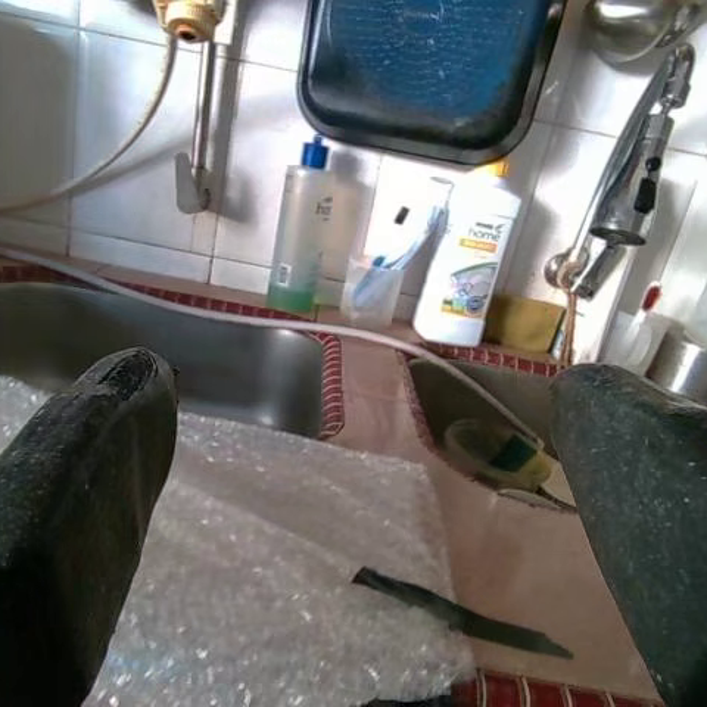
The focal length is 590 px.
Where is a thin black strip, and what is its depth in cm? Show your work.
Location: (457, 613)
Opposite edges: (353, 576), (571, 659)
Size in the image = √((571 − 353)² + (659 − 576)²) = 233 px
Physical size ≈ 11.5 cm
Depth = focal length × physical size ÷ size in the image = 590 × 11.5 ÷ 233 = 29.1 cm
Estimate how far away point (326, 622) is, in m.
0.262
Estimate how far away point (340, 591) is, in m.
0.279
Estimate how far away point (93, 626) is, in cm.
6.9
